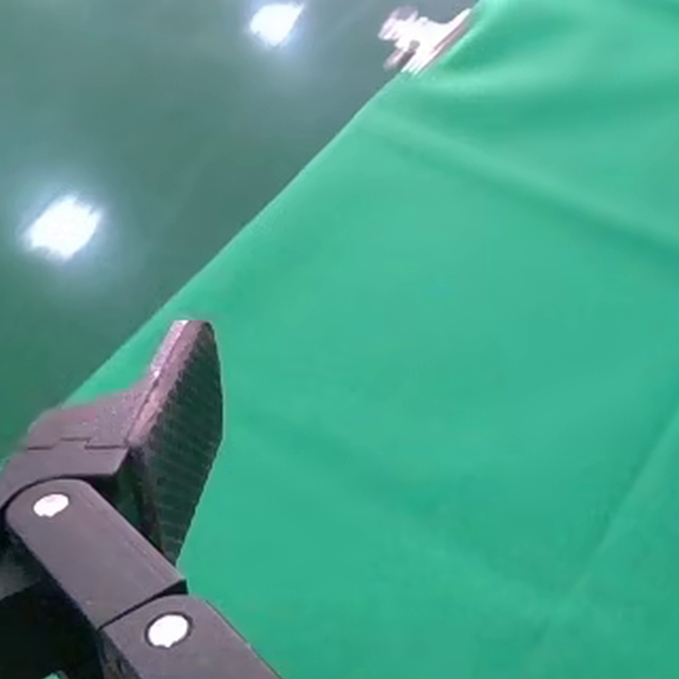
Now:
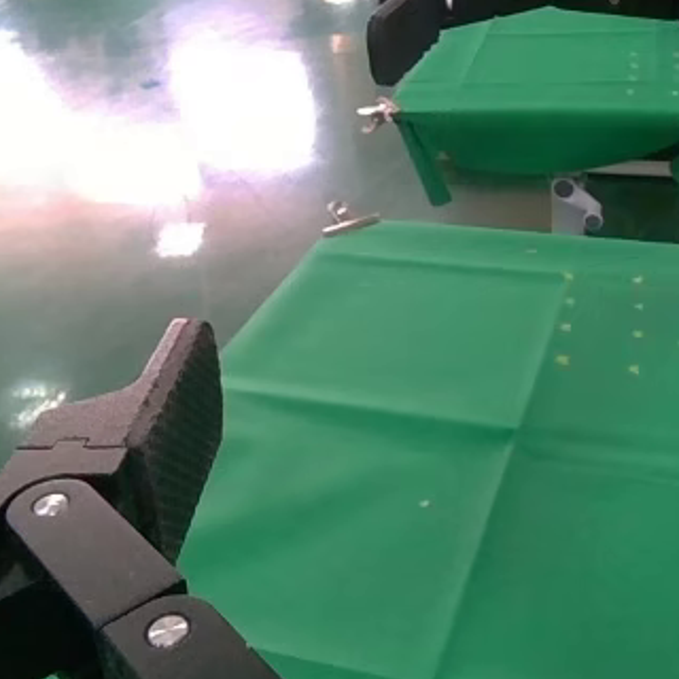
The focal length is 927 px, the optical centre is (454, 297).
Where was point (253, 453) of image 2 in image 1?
[582, 28]
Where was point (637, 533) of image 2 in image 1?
out of view
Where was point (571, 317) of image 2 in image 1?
out of view
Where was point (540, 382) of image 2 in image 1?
out of view
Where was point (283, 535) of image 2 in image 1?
[620, 113]
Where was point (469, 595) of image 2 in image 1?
out of view
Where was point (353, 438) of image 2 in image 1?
out of view
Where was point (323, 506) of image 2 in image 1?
[662, 93]
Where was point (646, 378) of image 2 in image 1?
out of view
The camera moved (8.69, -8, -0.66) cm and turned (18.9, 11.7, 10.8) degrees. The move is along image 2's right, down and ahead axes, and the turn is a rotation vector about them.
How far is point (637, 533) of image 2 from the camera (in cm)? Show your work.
Same point in image 1: out of view, so can't triangulate
Depth ≈ 60.0 cm
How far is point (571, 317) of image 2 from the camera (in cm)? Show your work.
Same point in image 1: out of view, so can't triangulate
Depth ≈ 79.6 cm
